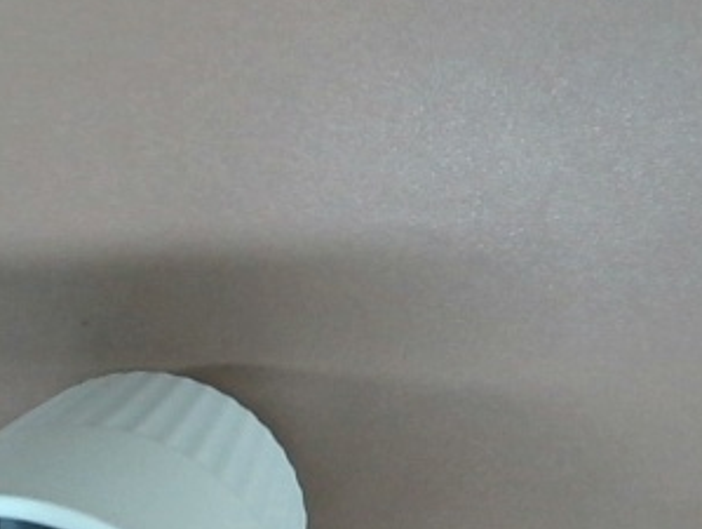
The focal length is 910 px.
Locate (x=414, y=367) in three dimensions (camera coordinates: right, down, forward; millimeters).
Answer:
(16, 26, 224)

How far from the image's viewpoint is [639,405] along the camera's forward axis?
0.224 metres

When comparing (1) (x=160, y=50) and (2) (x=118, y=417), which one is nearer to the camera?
(2) (x=118, y=417)

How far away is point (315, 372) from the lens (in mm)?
224

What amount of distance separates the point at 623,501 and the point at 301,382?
0.284ft

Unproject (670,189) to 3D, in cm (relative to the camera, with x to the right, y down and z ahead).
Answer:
(7.7, -1.8, 22.1)

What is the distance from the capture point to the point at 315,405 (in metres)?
0.225

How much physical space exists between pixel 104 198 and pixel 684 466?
0.519ft

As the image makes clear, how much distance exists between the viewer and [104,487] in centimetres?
13.9

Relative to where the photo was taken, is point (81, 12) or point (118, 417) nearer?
point (118, 417)

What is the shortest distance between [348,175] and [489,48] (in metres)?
0.045

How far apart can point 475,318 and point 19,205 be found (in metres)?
0.115

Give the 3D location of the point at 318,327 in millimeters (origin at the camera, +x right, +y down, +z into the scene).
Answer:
(-8, 16, 223)

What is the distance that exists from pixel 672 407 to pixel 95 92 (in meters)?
0.161

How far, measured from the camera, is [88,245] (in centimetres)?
22.2

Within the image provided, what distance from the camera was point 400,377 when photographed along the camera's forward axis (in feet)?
0.735

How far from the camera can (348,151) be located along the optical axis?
0.724ft

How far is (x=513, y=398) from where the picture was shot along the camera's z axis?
22.4 cm

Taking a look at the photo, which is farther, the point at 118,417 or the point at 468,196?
the point at 468,196

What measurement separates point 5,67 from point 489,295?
12.9cm

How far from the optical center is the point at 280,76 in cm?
22.0
